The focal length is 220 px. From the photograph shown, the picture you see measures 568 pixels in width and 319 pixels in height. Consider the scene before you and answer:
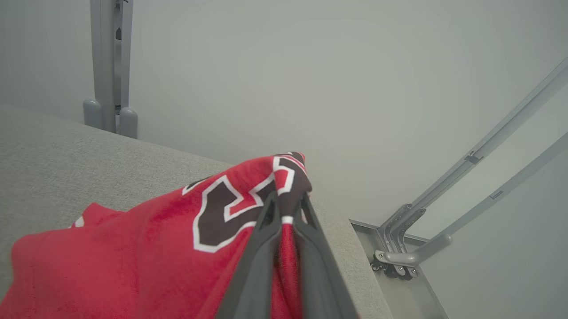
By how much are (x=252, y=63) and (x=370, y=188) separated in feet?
1.661

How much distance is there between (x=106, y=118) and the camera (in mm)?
527

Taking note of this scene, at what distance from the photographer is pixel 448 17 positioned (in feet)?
1.410

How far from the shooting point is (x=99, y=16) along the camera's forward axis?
40.6 centimetres

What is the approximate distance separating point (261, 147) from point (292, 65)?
0.221 meters

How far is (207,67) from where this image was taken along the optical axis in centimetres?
48.0

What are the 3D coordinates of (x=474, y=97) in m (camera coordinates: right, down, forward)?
(0.473, -0.200, 0.530)

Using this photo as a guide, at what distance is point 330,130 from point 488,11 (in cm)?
39.8

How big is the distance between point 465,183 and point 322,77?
0.575 m

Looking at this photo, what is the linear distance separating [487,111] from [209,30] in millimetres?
701

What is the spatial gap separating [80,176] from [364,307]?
33.4 centimetres

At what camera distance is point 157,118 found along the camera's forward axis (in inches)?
21.71

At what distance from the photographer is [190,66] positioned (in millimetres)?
479

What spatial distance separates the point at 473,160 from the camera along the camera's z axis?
0.633 m

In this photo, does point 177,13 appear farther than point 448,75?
No

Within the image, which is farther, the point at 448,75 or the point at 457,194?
the point at 457,194

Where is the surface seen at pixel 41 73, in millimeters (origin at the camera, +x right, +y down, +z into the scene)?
(-538, -232, 457)

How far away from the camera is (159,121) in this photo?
0.556m

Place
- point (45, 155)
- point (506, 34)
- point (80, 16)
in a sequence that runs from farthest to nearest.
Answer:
point (506, 34)
point (80, 16)
point (45, 155)

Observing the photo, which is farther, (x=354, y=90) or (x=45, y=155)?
(x=354, y=90)

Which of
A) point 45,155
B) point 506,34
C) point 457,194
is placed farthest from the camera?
point 457,194

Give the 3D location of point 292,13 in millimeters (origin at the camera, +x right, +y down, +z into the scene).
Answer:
(17, -323, 425)

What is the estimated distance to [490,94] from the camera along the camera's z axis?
1.723ft
